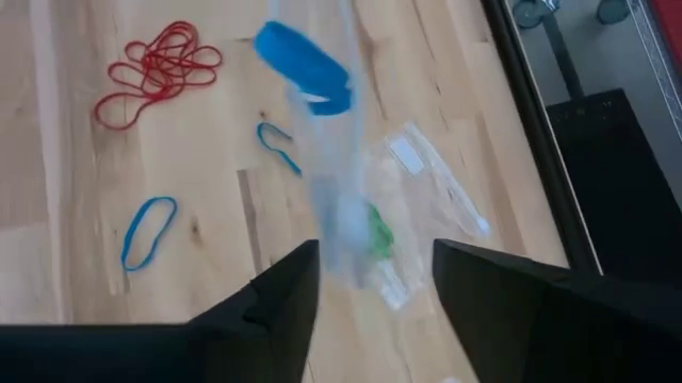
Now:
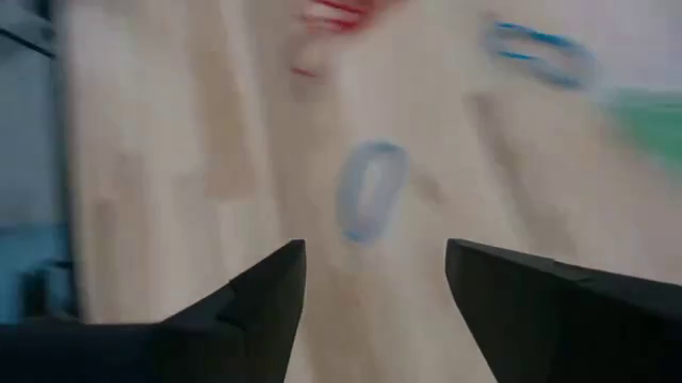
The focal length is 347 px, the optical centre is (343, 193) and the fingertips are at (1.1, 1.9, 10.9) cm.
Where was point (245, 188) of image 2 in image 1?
[37, 230]
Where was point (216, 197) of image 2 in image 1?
out of view
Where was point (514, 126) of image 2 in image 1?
[262, 196]
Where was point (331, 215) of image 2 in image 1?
[113, 248]
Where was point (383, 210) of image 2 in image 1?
[154, 246]
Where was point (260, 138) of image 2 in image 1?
[57, 177]
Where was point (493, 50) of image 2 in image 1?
[259, 142]
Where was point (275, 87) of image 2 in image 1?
[79, 134]
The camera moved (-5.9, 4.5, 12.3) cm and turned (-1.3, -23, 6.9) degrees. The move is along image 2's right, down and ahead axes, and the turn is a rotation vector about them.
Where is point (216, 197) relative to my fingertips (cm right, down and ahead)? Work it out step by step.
In image 1: out of view, so can't triangulate
Estimated depth ≈ 29.2 cm
Right of the camera = (x − centre x) × depth ÷ focal length = (216 − 343) × 29.2 ÷ 347 = -10.7 cm
Down from the camera = (y − centre y) × depth ÷ focal length = (197 − 193) × 29.2 ÷ 347 = 0.3 cm
Offset = (right, down, depth) − fingertips = (-10.7, 0.3, 29.2) − (1.1, 1.9, 10.9) = (-11.8, -1.6, 18.3) cm
Between the fingers? no
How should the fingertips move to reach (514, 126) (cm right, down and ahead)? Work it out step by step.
In image 1: (262, 196)
Lens distortion: small
Without the rotation = (262, 196) rotated by (1.3, 23, -6.9) degrees = (403, 189)
Parallax in x = 403 − 514 = -111 px
Pixels from centre = 403 − 343 = 60 px
Depth = (focal length × move right − pixels from centre × move ahead) ÷ parallax = (347 × (-5.9) − 60 × 12.3) ÷ (-111) = (-2047.3 − 738) ÷ (-111) = -2785.3 ÷ (-111) = 25.1 cm
Right of the camera = (x − centre x) × depth ÷ focal length = (514 − 343) × 25.1 ÷ 347 = 12.4 cm
Down from the camera = (y − centre y) × depth ÷ focal length = (126 − 193) × 25.1 ÷ 347 = -4.8 cm
Offset = (right, down, depth) − fingertips = (12.4, -4.8, 25.1) − (1.1, 1.9, 10.9) = (11.3, -6.7, 14.2) cm
Between the fingers? no
